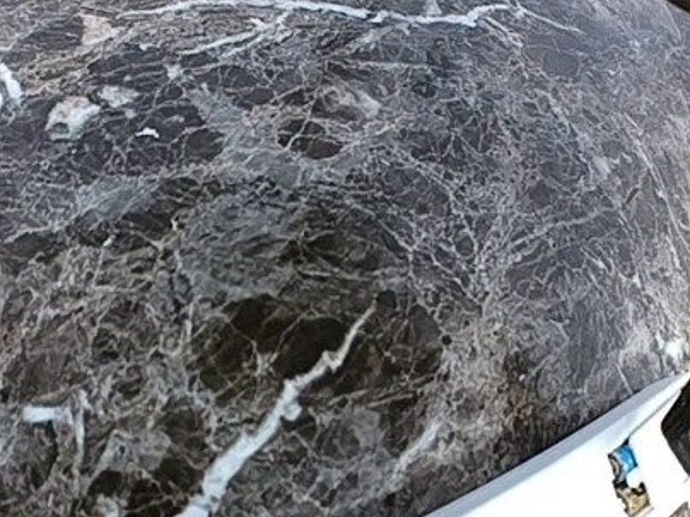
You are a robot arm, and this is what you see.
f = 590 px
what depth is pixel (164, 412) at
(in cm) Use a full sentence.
The distance from the camera to pixel (164, 412) is 12.4 cm.
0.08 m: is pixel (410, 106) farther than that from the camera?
yes
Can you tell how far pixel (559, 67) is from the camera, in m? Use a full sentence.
The range from the camera to pixel (559, 67) is 0.253 m.
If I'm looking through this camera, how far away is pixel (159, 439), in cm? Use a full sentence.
Pixel (159, 439) sits 12.1 cm from the camera.
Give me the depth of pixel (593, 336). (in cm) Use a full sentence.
Pixel (593, 336) is at a depth of 18.8 cm.
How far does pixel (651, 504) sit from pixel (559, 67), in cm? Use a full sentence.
A string stretched from pixel (559, 67) to pixel (651, 504) would measure 19.2 cm.
